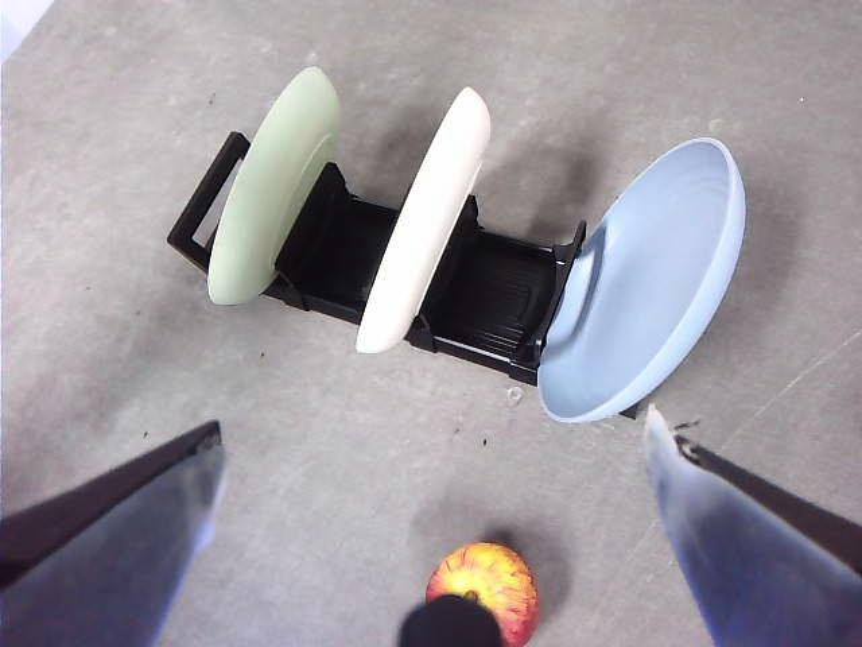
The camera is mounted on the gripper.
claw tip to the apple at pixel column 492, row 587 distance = 4.4 cm
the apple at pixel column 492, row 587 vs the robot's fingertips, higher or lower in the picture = lower
